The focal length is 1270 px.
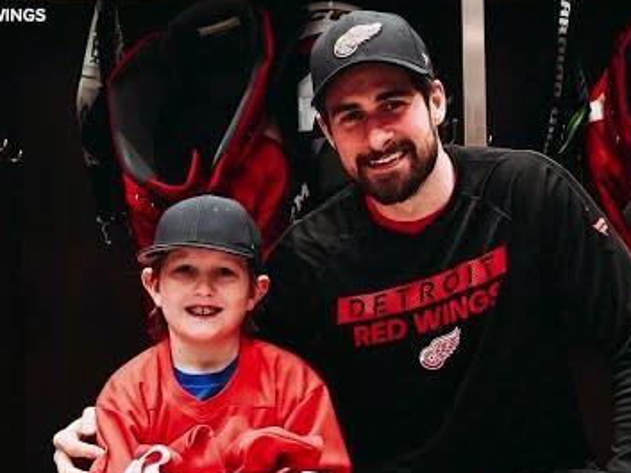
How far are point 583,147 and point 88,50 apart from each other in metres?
1.19

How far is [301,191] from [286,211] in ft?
0.18

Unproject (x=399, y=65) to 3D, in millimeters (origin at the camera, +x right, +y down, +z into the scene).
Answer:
(164, -334, 2489)

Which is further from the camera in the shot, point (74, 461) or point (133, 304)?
point (133, 304)

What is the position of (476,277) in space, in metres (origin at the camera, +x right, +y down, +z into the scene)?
(0.32, 0.08, 2.52)

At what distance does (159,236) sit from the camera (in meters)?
2.52

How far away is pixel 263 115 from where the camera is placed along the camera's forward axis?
2.92m

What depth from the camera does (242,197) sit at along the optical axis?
2868 mm

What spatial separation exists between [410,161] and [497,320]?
0.36m

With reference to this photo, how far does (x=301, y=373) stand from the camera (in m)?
2.50

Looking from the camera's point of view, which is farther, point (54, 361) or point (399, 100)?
point (54, 361)

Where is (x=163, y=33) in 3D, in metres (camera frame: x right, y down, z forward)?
(-0.35, -0.46, 2.92)

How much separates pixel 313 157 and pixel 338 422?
64 centimetres

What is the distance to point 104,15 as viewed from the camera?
291 cm

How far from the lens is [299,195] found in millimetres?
2890

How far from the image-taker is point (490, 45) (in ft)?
10.7

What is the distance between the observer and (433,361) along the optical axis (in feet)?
8.26

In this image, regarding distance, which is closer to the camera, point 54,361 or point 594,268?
point 594,268

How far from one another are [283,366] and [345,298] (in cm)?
19

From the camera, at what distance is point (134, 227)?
2.93 metres

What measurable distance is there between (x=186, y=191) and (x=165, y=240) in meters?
0.32
